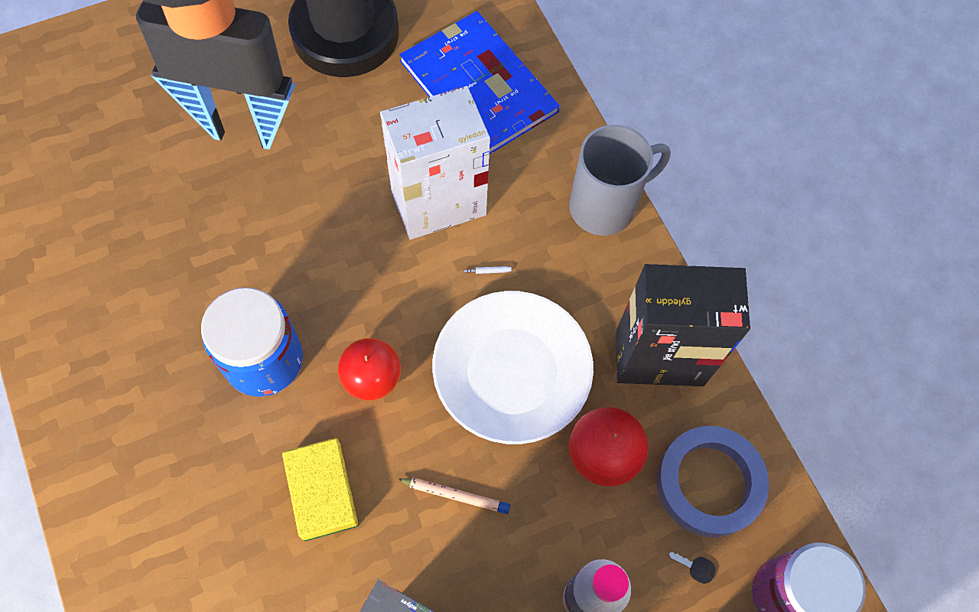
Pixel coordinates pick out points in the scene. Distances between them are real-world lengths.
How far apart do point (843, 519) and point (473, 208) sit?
1000 mm

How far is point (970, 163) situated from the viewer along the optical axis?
6.342 ft

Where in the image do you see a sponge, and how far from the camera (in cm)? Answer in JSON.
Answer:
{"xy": [320, 489], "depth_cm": 93.5}

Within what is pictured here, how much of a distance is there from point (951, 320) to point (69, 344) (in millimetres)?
1563

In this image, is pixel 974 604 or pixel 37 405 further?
pixel 974 604

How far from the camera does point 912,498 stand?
5.463 feet

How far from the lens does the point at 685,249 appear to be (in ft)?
6.038

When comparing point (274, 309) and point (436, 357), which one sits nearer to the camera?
point (274, 309)

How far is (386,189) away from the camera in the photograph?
110.1 centimetres

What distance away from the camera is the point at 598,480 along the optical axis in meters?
0.931

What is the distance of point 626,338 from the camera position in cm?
96.9

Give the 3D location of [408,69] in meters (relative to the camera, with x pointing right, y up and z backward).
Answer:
(-0.101, 0.296, -1.163)

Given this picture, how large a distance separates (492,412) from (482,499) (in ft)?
0.311

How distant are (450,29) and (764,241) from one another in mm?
931

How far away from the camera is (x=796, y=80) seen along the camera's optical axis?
200.0 cm

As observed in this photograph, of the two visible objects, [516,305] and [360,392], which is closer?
[360,392]

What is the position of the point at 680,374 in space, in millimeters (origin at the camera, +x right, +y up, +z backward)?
(202, -72, -982)

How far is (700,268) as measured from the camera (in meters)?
0.874
